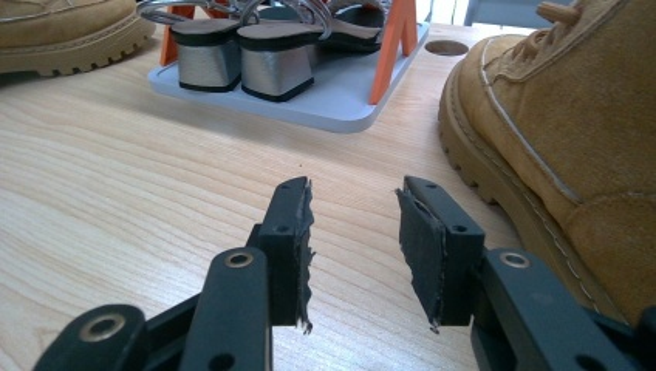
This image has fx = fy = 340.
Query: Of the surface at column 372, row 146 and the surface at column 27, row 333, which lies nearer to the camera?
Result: That would be the surface at column 27, row 333.
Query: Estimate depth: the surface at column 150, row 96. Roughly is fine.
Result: Roughly 33cm from the viewpoint.
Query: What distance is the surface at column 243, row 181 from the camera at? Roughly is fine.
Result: That's 23cm.
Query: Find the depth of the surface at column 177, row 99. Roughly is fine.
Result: That's 32cm.
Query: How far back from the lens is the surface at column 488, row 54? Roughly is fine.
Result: Its depth is about 21cm.
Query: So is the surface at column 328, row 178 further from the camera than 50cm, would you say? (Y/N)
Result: N
